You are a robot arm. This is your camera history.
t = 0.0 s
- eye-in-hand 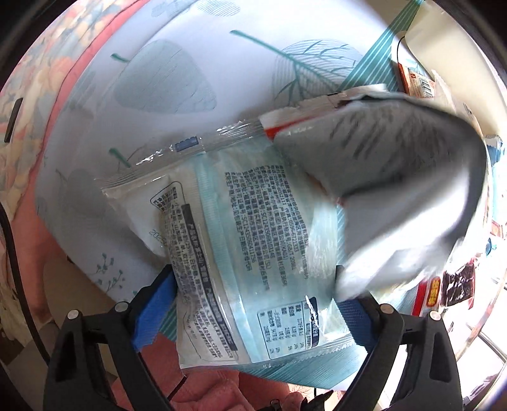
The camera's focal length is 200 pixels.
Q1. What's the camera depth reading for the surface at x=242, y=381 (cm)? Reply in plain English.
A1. 14.8 centimeters from the camera.

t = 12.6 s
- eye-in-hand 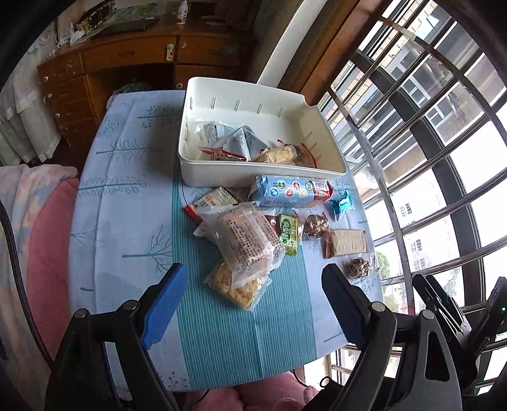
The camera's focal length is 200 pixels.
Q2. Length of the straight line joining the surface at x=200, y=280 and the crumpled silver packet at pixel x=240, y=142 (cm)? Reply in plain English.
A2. Approximately 22.7 centimeters.

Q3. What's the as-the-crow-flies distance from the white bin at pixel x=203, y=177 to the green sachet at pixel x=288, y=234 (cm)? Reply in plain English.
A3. The distance is about 17.7 centimeters.

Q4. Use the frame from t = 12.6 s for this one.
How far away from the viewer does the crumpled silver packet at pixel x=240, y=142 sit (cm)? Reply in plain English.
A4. About 29.8 centimeters.

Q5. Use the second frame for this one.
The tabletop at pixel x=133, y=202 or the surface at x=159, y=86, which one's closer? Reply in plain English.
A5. The nearer one is the tabletop at pixel x=133, y=202.

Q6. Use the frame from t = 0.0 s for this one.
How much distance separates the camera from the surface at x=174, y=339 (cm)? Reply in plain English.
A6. Its depth is about 13.5 centimeters.

